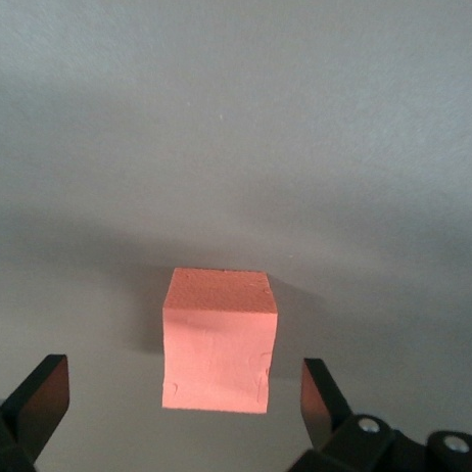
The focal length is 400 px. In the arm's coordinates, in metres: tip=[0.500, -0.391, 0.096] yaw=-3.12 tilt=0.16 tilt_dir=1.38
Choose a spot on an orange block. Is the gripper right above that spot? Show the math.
Orange block: at (218, 339)
Going straight down, the gripper lands at: (193, 329)
Error right in the picture ≈ 0.013 m
Error up in the picture ≈ -0.006 m
Picture right, in the arm's axes = (cos(yaw), sin(yaw)) = (cos(-3.12), sin(-3.12)) = (-1.000, -0.022)
Picture up, in the arm's axes = (-sin(yaw), cos(yaw)) = (0.022, -1.000)
Move = error right * picture right + error up * picture up = 0.013 * (-1.000, -0.022) + (-0.006) * (0.022, -1.000) = (-0.013, 0.006) m
New position = tip + move = (0.500, -0.391) + (-0.013, 0.006) = (0.487, -0.385) m
Distance to move = sqrt((-0.013)^2 + 0.006^2) = 0.014 m
Lined up (within 0.02 m)? 0.014 < 0.02, so yes
